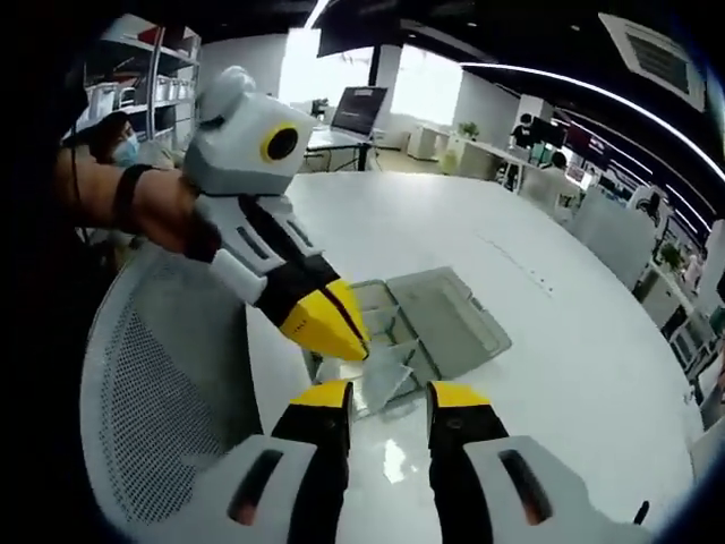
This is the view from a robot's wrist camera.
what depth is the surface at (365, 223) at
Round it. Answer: About 54 cm.
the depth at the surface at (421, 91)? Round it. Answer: I'd say 380 cm.
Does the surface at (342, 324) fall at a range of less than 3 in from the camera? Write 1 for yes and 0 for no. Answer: 0
